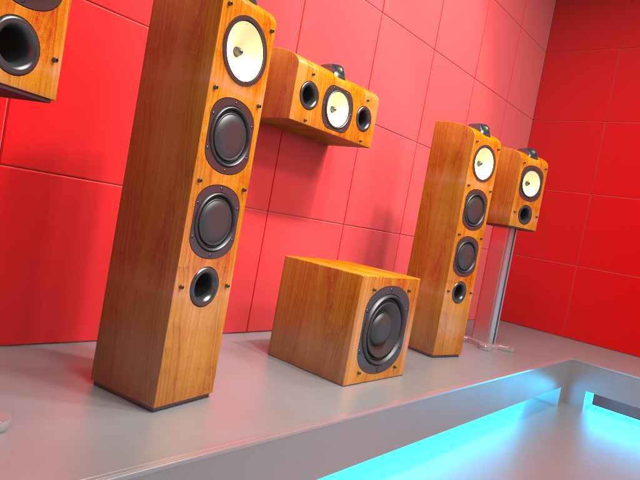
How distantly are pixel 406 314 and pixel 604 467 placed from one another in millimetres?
1039

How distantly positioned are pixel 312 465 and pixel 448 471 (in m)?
0.68

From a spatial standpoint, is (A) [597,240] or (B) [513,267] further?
(B) [513,267]

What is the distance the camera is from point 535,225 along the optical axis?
2.88 metres

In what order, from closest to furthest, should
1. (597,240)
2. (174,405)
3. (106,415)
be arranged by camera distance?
(106,415)
(174,405)
(597,240)

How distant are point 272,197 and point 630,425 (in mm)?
2181

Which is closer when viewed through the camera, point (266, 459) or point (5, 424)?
point (5, 424)

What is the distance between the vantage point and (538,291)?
3.96 m

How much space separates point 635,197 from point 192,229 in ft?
10.9

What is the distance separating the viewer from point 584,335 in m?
3.75

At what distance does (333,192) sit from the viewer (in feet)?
8.26

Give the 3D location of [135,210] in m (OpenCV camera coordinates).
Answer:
(-0.45, -0.07, 1.34)

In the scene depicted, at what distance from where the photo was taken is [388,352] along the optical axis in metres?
1.94

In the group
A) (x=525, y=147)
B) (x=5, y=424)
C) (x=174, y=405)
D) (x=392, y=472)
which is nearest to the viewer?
(x=5, y=424)

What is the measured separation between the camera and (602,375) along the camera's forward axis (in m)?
2.93

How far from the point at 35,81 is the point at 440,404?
1.54 m

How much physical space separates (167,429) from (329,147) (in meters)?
1.54

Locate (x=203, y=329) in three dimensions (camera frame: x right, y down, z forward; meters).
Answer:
(-0.29, 0.22, 1.38)

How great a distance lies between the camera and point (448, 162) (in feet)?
8.06

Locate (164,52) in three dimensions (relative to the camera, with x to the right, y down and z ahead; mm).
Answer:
(-373, -449, 1326)

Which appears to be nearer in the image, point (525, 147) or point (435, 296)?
point (435, 296)

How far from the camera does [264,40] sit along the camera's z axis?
138 centimetres

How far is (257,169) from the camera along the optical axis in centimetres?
215
